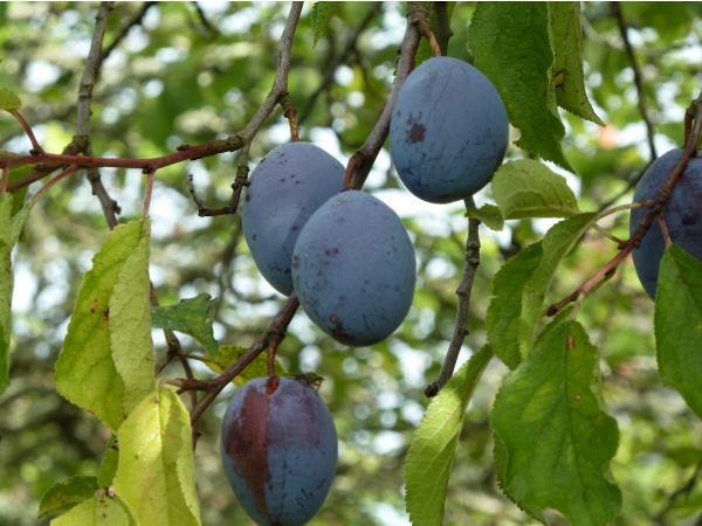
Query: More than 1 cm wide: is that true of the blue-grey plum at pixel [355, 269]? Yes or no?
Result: Yes
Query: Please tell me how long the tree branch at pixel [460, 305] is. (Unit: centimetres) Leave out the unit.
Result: 6.5
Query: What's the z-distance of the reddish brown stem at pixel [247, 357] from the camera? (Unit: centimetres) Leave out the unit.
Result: 41.4
